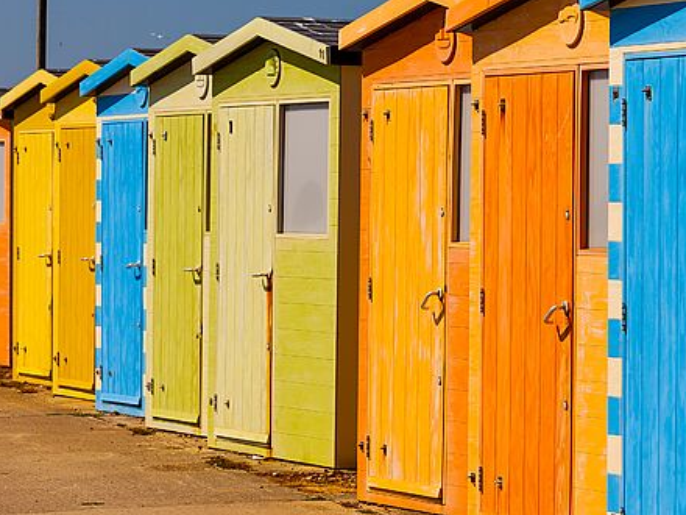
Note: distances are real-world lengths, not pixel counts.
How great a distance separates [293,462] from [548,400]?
4.10m

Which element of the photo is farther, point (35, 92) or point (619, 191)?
point (35, 92)

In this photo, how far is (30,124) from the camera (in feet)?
66.5

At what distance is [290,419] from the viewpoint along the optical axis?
13942 millimetres

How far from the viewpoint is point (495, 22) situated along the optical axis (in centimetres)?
1066

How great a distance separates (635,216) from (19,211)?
12.2 meters

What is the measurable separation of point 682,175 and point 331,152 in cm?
472

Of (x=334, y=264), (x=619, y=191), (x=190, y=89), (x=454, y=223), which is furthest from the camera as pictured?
(x=190, y=89)

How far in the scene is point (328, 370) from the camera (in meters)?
13.5

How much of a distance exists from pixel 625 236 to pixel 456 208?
214cm

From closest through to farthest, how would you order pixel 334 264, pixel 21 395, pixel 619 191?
pixel 619 191, pixel 334 264, pixel 21 395

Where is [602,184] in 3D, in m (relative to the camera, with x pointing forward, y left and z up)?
(9.90, -1.31, 0.37)

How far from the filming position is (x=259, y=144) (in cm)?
1427

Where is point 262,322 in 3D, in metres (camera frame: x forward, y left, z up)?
(14.35, 0.58, -0.47)

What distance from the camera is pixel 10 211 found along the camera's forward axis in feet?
68.8

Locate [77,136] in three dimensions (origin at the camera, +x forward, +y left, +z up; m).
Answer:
(18.68, 2.48, 1.13)

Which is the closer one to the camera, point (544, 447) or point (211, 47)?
point (544, 447)

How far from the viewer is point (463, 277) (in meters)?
11.2

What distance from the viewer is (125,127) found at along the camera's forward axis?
1708cm

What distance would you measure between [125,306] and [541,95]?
762 cm

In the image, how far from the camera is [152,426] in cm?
1623

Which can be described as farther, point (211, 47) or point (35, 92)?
point (35, 92)

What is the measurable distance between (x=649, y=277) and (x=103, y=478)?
5.18m
